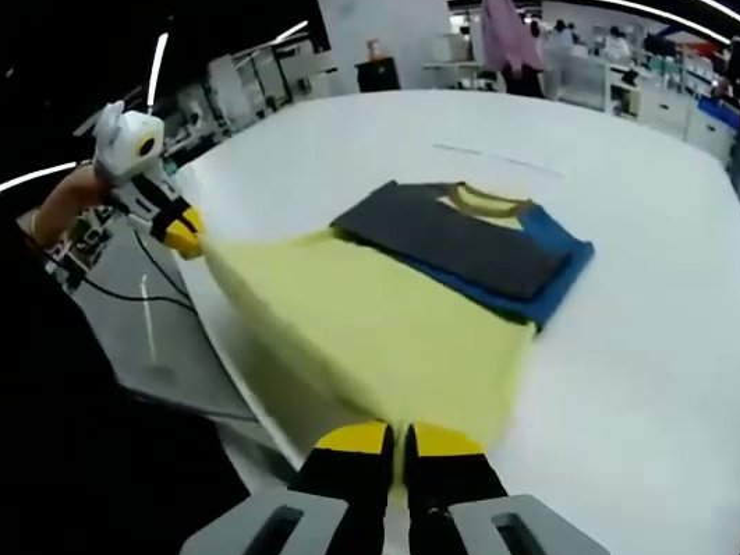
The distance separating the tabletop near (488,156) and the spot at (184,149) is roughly 209.4 inches.
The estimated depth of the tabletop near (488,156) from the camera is 19.9 inches.
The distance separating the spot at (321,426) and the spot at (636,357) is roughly 12.0 inches.
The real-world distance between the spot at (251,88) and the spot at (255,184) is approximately 189.3 inches.
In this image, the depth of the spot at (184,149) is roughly 158.8 inches.
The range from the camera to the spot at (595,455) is 5.9 inches.
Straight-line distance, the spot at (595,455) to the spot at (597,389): 2.3 inches.
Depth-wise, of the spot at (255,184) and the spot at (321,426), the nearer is the spot at (321,426).
